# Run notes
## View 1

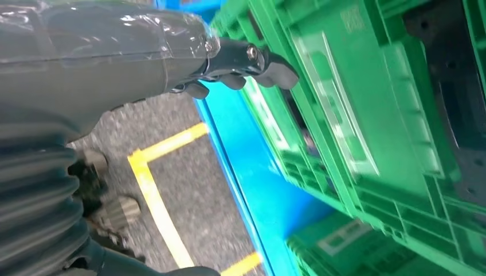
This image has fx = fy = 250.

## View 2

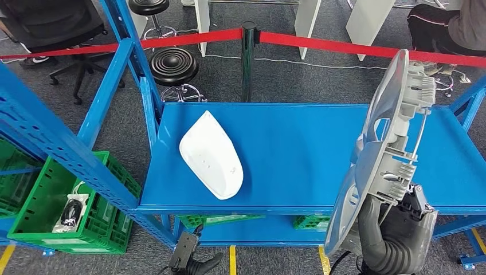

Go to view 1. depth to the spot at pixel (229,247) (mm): 769
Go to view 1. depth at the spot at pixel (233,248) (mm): 776
